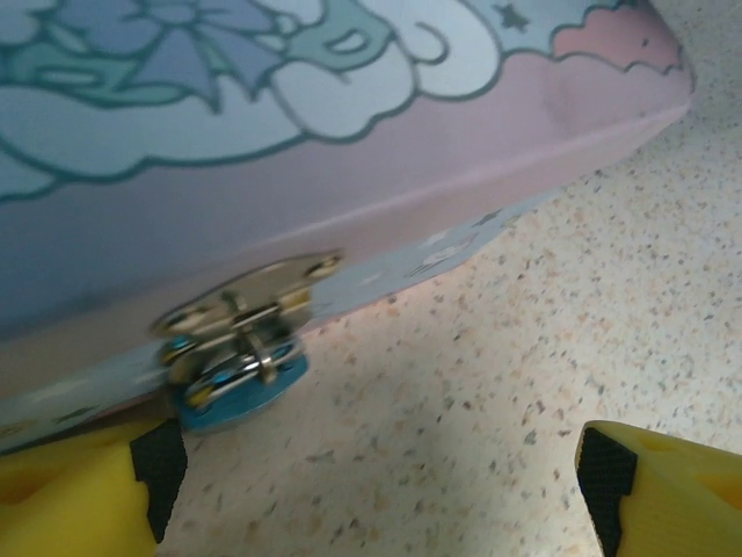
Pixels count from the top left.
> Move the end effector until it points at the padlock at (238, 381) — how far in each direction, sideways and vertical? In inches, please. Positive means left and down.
(1.0, -0.6)
